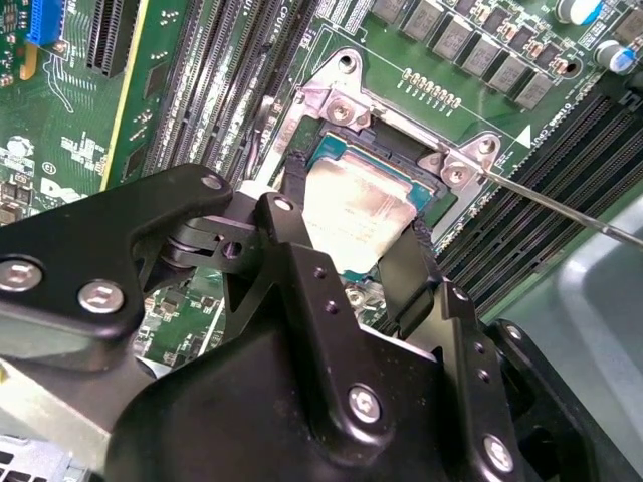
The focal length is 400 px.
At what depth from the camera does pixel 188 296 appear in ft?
0.629

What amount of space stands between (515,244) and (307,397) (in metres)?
0.128

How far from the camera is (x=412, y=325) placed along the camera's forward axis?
12.1 centimetres

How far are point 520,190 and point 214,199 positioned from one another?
0.343 feet

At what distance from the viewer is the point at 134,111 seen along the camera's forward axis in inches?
4.37

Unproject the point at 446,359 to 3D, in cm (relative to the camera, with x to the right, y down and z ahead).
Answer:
(2.8, 2.7, 8.9)

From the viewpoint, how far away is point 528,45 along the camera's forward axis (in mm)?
118

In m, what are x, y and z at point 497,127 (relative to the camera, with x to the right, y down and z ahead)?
(0.060, -0.038, 0.134)

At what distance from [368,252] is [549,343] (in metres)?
0.082

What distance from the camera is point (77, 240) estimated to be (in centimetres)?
6.9

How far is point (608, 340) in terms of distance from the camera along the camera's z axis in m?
0.139

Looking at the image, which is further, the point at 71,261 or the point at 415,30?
the point at 415,30

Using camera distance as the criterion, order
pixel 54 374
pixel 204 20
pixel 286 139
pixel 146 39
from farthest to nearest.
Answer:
pixel 286 139 > pixel 204 20 > pixel 146 39 > pixel 54 374

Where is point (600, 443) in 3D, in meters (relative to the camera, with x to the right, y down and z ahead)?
(0.060, 0.044, 0.084)

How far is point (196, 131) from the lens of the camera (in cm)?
13.8

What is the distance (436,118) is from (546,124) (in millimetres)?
37

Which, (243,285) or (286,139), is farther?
(286,139)

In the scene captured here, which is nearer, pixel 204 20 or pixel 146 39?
pixel 146 39

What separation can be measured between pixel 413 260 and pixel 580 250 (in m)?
0.079

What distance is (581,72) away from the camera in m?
0.122

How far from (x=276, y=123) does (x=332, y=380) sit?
0.097 metres

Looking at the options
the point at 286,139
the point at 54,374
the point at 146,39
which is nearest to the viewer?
the point at 54,374

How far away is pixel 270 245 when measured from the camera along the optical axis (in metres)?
0.095
